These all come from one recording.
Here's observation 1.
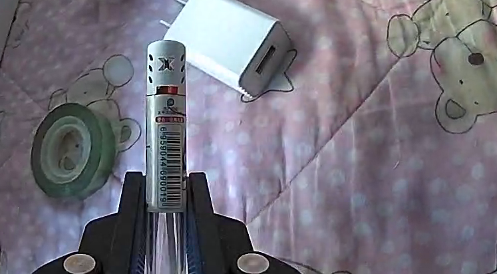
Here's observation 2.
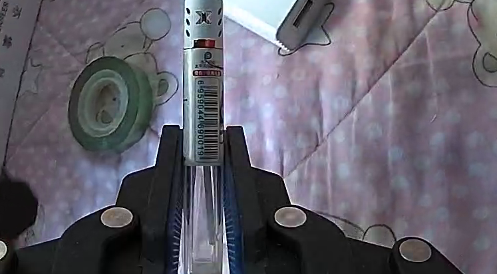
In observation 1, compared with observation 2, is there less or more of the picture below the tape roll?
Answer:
less
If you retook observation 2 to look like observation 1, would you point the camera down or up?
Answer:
up
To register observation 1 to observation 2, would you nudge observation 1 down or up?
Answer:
up
